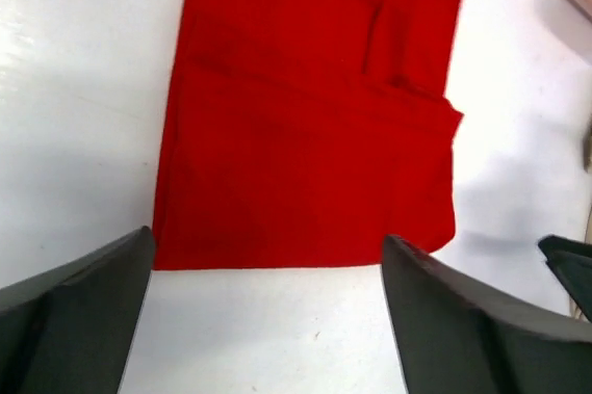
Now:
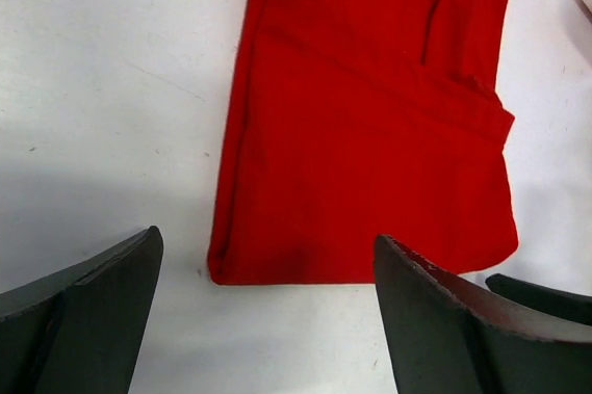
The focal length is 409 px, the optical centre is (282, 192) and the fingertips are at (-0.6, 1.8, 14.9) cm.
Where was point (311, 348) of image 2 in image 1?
[250, 322]
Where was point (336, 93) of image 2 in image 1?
[266, 106]
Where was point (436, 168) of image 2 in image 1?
[374, 166]
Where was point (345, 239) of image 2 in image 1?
[280, 231]
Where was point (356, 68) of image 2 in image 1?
[286, 82]
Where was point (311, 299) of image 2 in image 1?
[250, 281]
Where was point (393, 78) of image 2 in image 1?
[326, 88]
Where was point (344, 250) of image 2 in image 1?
[279, 240]
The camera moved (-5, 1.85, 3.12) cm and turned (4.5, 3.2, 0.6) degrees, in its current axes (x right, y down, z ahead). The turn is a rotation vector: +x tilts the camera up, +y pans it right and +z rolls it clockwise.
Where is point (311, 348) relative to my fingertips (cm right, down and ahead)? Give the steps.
Match in image 1: (250, 322)
Lens distortion: small
Without the rotation = (250, 322) rotated by (-4.5, -3.2, -0.6) degrees = (227, 360)
Shift in x = 227 - 311 = -84 px
Pixels from centre = 227 - 282 = -55 px
Depth = (focal length * move right - pixels from centre * move ahead) / shift = (409 * (-5) - (-55) * 3.12) / (-84) = (-2045 - (-171.6)) / (-84) = -1873.4 / (-84) = 22.3 cm
Right of the camera = (x - centre x) * depth / focal length = (311 - 282) * 22.3 / 409 = 1.6 cm
Down from the camera = (y - centre y) * depth / focal length = (348 - 192) * 22.3 / 409 = 8.5 cm
From the fingertips = (right, down, depth) - fingertips = (1.6, 8.5, 22.3) - (-0.6, 1.8, 14.9) = (2.2, 6.7, 7.4) cm
Would closing now pinch that exact spot? no
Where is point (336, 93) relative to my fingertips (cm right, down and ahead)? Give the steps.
Match in image 1: (266, 106)
Lens distortion: small
Without the rotation = (266, 106) rotated by (-4.5, -3.2, -0.6) degrees = (243, 139)
Shift in x = 243 - 336 = -93 px
Pixels from centre = 243 - 282 = -39 px
Depth = (focal length * move right - pixels from centre * move ahead) / shift = (409 * (-5) - (-39) * 3.12) / (-93) = (-2045 - (-121.68)) / (-93) = -1923.32 / (-93) = 20.7 cm
Right of the camera = (x - centre x) * depth / focal length = (336 - 282) * 20.7 / 409 = 2.7 cm
Down from the camera = (y - centre y) * depth / focal length = (93 - 192) * 20.7 / 409 = -5.0 cm
From the fingertips = (right, down, depth) - fingertips = (2.7, -5.0, 20.7) - (-0.6, 1.8, 14.9) = (3.3, -6.8, 5.8) cm
Would closing now pinch that exact spot? no
